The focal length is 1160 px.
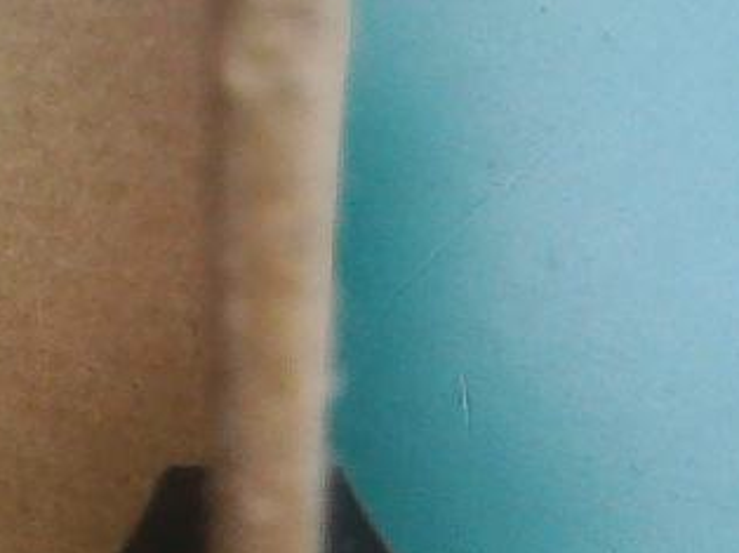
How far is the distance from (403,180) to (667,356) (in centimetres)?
7.3

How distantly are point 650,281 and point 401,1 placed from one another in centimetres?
9.1

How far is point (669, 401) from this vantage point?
0.277 meters

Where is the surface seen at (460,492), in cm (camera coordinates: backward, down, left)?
(-27.8, 5.1, -2.1)

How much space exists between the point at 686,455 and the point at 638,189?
0.203 ft

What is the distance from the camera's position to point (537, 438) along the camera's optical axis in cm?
27.8

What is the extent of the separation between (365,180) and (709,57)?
0.280 feet

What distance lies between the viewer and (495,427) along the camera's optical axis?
0.916 ft

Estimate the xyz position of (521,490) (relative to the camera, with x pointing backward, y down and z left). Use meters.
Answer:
(-0.277, 0.049, -0.035)

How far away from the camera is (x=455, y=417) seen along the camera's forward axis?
28.0 cm

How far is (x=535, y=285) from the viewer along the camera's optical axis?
0.282 metres

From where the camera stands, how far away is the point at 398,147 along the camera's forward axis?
0.949ft

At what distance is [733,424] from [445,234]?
0.252 ft

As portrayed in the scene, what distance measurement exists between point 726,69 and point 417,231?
0.265ft

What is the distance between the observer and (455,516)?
0.910 ft

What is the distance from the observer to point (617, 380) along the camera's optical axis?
27.8 centimetres

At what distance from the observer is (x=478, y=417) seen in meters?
0.280

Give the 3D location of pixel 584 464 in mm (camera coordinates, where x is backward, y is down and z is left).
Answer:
(-276, 43, -49)
